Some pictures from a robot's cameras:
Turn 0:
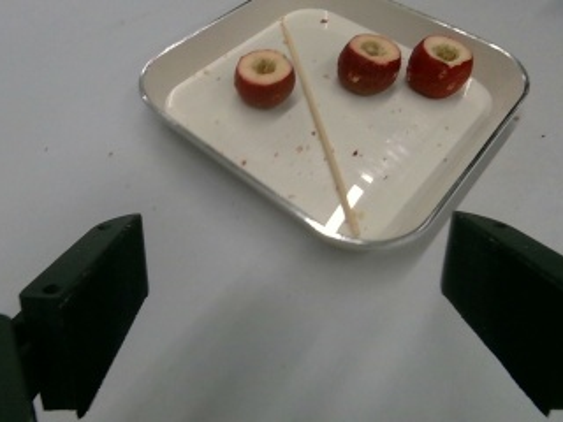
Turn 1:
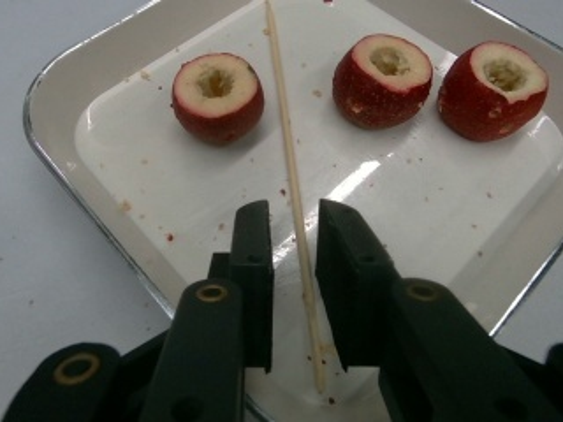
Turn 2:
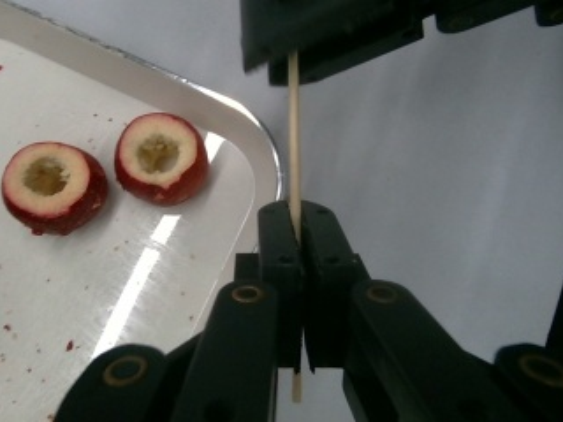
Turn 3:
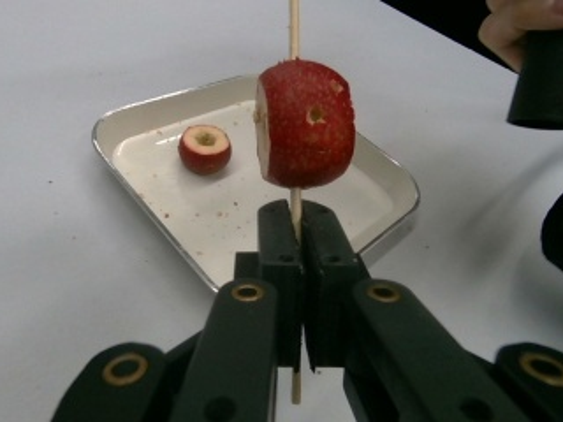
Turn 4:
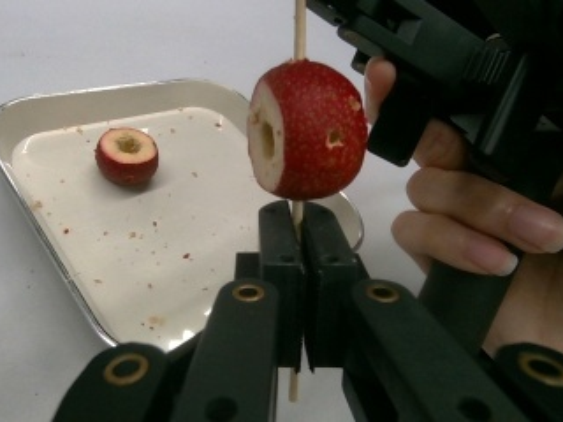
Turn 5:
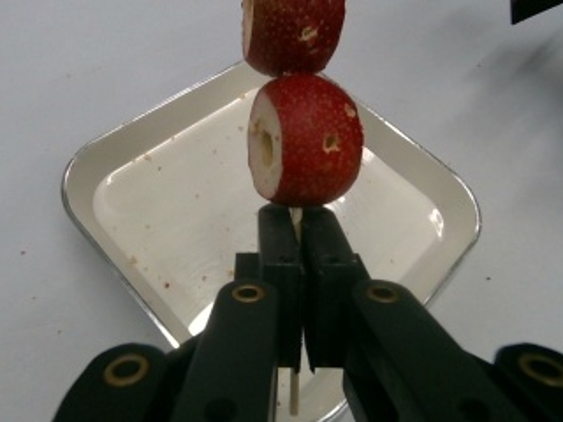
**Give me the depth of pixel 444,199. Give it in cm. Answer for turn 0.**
The z-distance from the camera to pixel 444,199 is 14.9 cm.

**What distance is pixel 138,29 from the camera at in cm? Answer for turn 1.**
Pixel 138,29 is at a depth of 13.6 cm.

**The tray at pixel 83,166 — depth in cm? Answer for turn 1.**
In camera coordinates, the tray at pixel 83,166 has a depth of 12.2 cm.

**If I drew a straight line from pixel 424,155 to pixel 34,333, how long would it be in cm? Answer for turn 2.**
Pixel 424,155 and pixel 34,333 are 15.7 cm apart.

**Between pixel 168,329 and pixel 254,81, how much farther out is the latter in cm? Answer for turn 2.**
The depth offset of pixel 254,81 relative to pixel 168,329 is 2.3 cm.

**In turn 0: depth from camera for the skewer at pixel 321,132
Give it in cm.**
The depth at the skewer at pixel 321,132 is 18.5 cm.

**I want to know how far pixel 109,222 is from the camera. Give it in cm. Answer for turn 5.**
The distance from the camera to pixel 109,222 comes out to 16.7 cm.

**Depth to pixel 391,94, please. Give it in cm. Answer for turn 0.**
Pixel 391,94 has a depth from the camera of 20.5 cm.

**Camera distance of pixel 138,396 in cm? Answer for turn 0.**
Looking through the camera, pixel 138,396 is about 12.2 cm away.

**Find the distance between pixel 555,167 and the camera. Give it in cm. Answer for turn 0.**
In camera coordinates, pixel 555,167 has a depth of 18.7 cm.

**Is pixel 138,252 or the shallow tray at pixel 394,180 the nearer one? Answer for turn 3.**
Looking at pixel 138,252 and the shallow tray at pixel 394,180, the camera sits closer to pixel 138,252.

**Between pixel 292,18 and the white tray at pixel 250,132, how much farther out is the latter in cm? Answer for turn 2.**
The depth of the white tray at pixel 250,132 exceeds that of pixel 292,18 by 4.9 cm.

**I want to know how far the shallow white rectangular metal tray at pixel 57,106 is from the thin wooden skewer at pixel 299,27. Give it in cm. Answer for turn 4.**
From the shallow white rectangular metal tray at pixel 57,106 to the thin wooden skewer at pixel 299,27 it is 15.6 cm.

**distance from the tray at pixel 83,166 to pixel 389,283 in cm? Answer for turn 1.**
Pixel 389,283 lies at a distance from the tray at pixel 83,166 of about 10.4 cm.

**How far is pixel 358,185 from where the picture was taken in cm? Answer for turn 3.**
Pixel 358,185 is at a depth of 24.8 cm.

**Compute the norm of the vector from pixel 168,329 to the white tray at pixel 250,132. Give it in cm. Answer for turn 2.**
The actual distance between pixel 168,329 and the white tray at pixel 250,132 is close to 7.4 cm.

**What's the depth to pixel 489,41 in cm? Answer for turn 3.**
The range from the camera to pixel 489,41 is 16.4 cm.

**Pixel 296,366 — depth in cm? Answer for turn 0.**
The camera is separated from pixel 296,366 by 13.1 cm.

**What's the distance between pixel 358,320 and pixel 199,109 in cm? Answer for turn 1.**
The actual distance between pixel 358,320 and pixel 199,109 is close to 7.7 cm.

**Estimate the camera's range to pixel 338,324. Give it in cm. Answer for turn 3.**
Pixel 338,324 appears at a camera distance of 7.6 cm.

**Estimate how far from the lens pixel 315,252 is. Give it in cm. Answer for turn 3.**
The estimated depth of pixel 315,252 from the camera is 7.9 cm.

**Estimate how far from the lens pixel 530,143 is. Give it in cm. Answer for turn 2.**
Measured from the camera, pixel 530,143 is 16.0 cm away.

